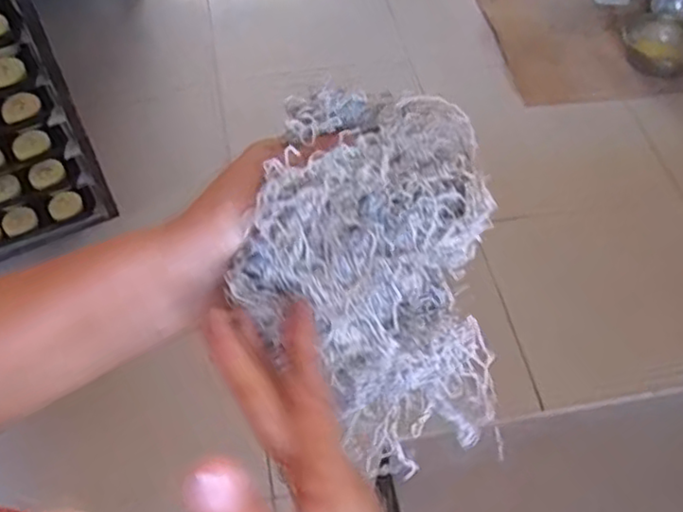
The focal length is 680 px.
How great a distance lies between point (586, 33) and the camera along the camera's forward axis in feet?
7.499

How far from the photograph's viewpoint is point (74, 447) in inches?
54.21

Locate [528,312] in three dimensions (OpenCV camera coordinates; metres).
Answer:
(0.466, 0.140, 1.691)

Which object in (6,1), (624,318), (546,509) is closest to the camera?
(546,509)

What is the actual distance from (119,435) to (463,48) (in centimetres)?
165.3

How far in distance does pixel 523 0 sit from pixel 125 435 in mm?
1974

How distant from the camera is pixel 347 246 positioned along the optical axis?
33.5cm

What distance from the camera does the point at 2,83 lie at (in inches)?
48.83

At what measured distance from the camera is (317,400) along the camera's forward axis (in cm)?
26.8

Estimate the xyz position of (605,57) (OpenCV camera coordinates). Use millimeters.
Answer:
(862, -649, 2211)

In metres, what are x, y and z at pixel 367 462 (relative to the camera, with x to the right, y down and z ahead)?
(0.015, 0.118, 0.387)

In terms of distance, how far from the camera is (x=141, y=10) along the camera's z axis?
2469 mm

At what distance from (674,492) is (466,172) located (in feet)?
1.012

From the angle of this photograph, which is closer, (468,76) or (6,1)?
(6,1)

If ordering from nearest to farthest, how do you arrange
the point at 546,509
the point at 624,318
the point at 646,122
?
the point at 546,509
the point at 624,318
the point at 646,122

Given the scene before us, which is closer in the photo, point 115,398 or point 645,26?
point 115,398

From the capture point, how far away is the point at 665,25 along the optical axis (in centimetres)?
223.4

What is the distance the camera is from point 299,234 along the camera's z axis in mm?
315

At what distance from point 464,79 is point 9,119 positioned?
55.30 inches

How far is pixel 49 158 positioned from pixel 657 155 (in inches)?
64.44

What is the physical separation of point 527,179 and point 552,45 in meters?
0.699

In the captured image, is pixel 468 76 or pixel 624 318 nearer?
pixel 624 318

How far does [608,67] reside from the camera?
2.193 meters
